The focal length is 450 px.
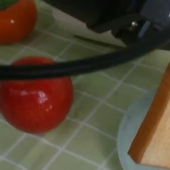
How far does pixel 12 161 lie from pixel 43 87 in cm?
8.5

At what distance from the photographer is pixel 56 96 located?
445 millimetres

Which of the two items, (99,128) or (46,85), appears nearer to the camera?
(46,85)

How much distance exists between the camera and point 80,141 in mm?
470

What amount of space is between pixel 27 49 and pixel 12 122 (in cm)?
16.7

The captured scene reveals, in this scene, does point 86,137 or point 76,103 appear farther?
point 76,103

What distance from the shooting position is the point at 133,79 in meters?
0.537

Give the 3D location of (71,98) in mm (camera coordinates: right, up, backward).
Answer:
(-14, -14, -467)

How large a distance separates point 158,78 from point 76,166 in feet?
0.512

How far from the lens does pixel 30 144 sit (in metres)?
0.473

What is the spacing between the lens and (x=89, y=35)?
0.562m

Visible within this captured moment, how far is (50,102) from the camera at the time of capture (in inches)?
17.41

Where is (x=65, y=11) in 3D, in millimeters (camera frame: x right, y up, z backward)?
(-12, 46, -280)

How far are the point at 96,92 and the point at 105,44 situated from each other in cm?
9.3

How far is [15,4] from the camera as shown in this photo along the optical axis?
1.906 feet

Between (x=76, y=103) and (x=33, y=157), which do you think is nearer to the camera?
(x=33, y=157)

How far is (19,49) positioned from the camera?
1.967 feet
